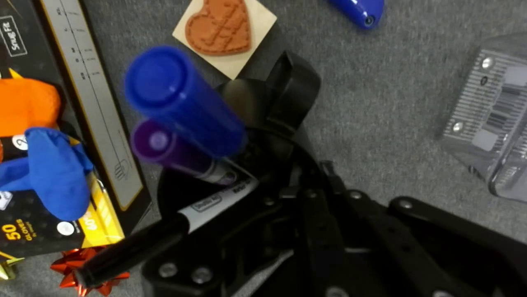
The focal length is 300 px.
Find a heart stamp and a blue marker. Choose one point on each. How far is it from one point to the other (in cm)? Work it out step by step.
Heart stamp: at (218, 27), depth ~ 20.4 cm
Blue marker: at (361, 13), depth ~ 20.4 cm
Gap across the image ~ 9.7 cm
Depth gap = 20.4 - 20.4 = 0.0 cm
Total distance = sqrt(gap across the image**2 + depth gap**2) = sqrt(9.7**2 + 0.0**2) = 9.7 cm
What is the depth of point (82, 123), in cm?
18.6
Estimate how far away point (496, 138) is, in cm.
18.4
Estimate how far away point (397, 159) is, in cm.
25.6
